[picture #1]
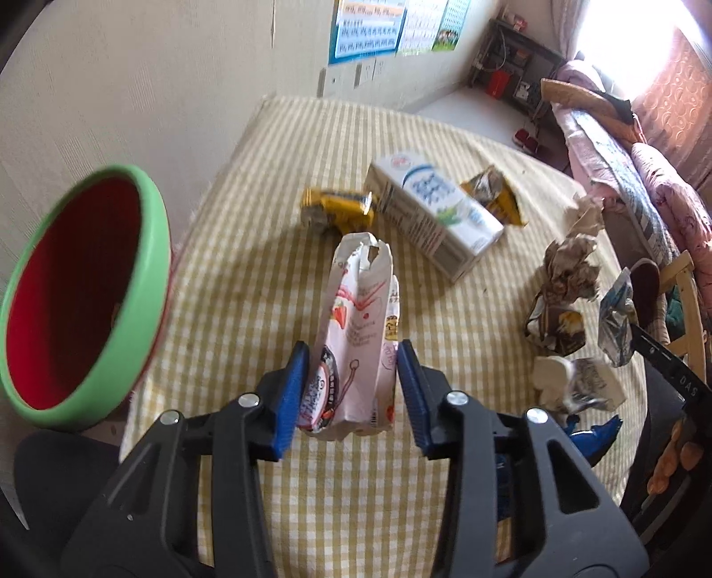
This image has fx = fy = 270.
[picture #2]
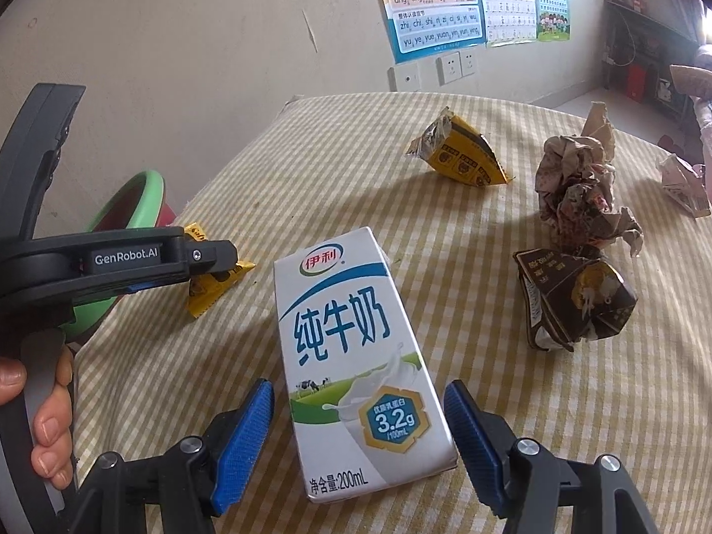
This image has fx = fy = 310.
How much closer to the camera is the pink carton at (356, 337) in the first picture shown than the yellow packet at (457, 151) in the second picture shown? 6.4 cm
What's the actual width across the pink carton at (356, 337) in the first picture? 3.5 cm
